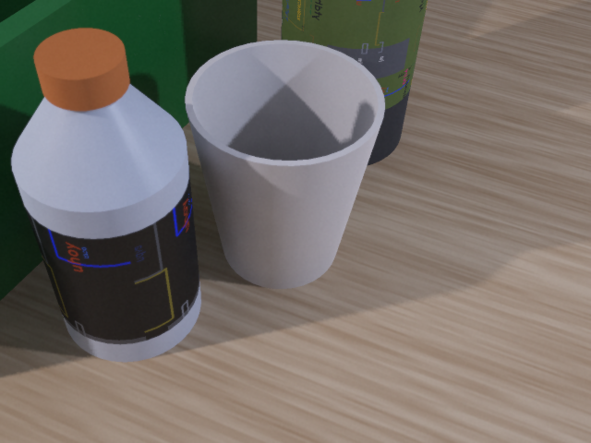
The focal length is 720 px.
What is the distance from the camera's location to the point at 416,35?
376mm

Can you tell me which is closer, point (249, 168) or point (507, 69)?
point (249, 168)

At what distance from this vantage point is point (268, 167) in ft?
0.926

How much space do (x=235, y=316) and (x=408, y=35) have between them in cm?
16.6

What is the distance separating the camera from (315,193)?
0.299 metres

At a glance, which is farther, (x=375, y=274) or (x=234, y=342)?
(x=375, y=274)

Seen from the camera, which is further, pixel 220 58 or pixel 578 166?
pixel 578 166

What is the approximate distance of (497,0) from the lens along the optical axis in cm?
55.4

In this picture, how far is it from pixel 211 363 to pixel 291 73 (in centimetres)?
14.2

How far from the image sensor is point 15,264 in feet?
1.142

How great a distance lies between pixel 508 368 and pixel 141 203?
187mm

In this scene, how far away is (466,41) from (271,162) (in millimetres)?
289

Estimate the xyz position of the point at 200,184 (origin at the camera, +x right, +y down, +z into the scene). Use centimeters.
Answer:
(-5.4, -2.1, 40.8)

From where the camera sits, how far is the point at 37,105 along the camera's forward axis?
1.043 feet

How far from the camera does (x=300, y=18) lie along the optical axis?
36.2 centimetres

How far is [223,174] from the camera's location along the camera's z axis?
0.982 feet

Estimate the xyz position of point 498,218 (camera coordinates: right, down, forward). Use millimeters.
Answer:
(112, -2, 399)
